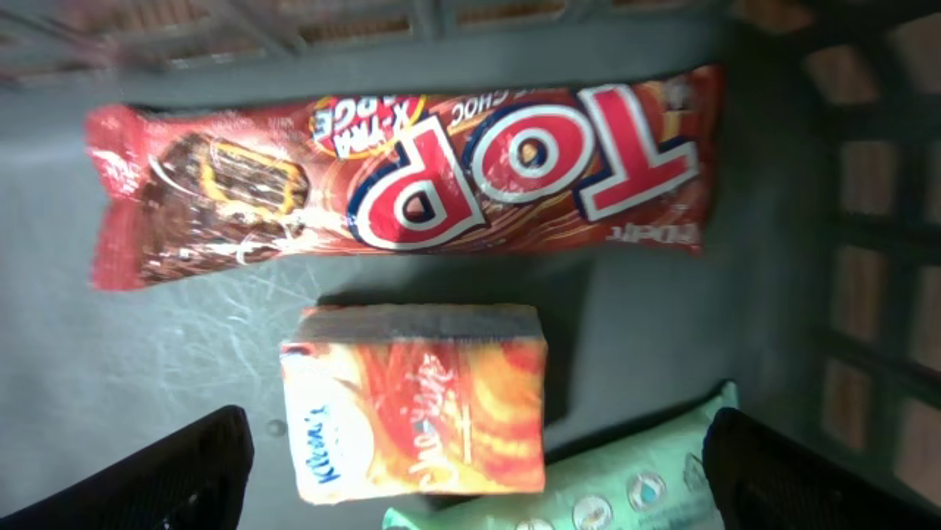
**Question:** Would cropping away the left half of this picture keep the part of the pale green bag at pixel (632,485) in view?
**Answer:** Yes.

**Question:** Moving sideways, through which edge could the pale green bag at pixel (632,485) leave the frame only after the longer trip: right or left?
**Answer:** Left.

